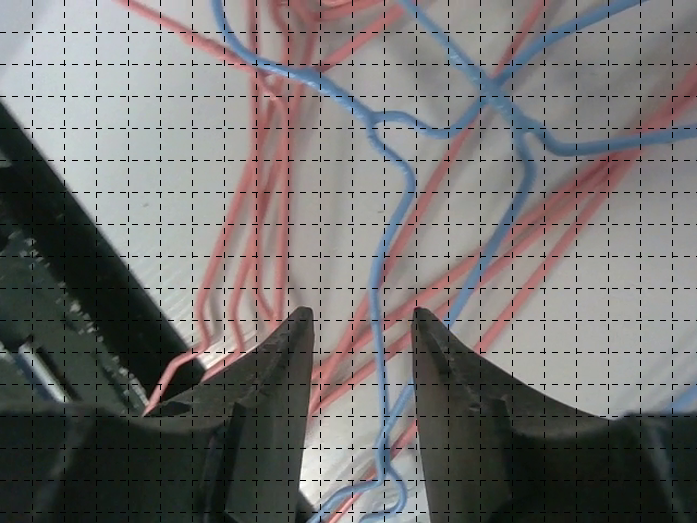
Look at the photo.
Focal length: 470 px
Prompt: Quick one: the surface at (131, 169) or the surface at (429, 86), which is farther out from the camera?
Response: The surface at (131, 169).

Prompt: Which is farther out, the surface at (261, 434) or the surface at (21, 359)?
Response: The surface at (21, 359).

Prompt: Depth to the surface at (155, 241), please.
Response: 23.6 centimetres.

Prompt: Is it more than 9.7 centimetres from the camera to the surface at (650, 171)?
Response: Yep.

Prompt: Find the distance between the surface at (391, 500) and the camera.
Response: 22.1 centimetres.

